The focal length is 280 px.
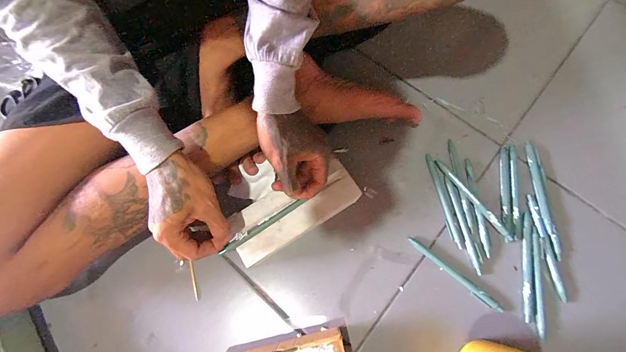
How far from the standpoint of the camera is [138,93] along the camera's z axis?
29.8 centimetres

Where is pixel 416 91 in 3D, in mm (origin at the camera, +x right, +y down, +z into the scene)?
(175, -143, 478)

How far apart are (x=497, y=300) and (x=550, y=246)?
107 mm

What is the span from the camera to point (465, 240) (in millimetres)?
399

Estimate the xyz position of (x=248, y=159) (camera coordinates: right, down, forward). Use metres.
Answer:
(-0.096, -0.024, 0.421)

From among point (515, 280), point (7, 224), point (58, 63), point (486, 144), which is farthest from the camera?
point (486, 144)

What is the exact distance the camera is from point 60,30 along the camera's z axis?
269mm

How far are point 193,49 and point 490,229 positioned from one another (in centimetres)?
47.8

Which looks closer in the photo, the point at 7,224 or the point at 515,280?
the point at 7,224

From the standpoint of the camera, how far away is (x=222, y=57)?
0.384 metres

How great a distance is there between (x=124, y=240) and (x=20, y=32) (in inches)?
9.24

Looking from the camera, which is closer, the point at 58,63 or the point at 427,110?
the point at 58,63

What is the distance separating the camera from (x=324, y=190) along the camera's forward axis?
392mm

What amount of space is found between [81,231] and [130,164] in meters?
0.093

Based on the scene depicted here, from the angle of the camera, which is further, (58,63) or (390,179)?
(390,179)

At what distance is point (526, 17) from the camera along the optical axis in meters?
0.455

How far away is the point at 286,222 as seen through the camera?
0.379 meters

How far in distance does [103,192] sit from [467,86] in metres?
0.550

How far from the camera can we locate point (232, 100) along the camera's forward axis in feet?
1.314

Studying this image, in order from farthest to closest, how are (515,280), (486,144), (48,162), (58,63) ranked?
(486,144), (515,280), (48,162), (58,63)

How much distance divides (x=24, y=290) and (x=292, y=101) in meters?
0.356

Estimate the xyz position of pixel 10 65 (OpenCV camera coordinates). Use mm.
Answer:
(-520, -190, 488)

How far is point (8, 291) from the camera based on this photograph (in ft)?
0.979
